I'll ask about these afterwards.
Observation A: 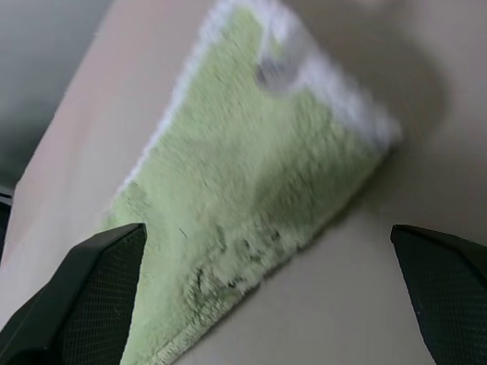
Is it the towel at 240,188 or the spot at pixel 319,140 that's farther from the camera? I'd go with the towel at 240,188.
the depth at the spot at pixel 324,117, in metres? I'd estimate 0.104 m.
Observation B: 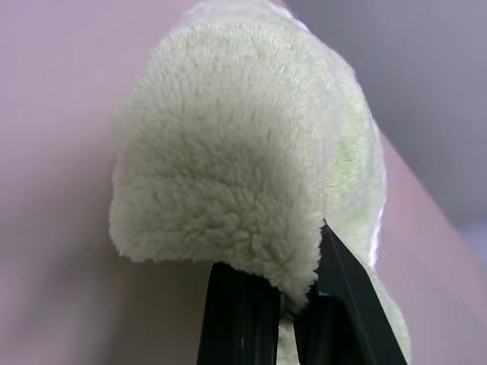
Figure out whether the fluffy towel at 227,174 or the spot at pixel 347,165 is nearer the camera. That would be the fluffy towel at 227,174.
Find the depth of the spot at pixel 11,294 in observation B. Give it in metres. I'd say 0.096 m.
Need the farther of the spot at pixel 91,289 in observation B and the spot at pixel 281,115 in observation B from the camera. That would be the spot at pixel 91,289 in observation B.
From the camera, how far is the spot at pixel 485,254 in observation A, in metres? Roughly 0.072 m.
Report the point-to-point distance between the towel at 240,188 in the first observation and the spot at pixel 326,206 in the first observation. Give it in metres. ~0.036 m
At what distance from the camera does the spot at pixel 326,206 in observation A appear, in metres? 0.108 m.
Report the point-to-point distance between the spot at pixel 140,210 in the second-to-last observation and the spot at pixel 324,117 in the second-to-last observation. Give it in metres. My estimate is 0.131 m.
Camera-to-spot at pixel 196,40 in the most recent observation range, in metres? The camera is 0.073 m from the spot at pixel 196,40 in the most recent observation.
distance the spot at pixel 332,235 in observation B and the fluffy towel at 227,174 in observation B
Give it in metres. Around 0.031 m, point to point.
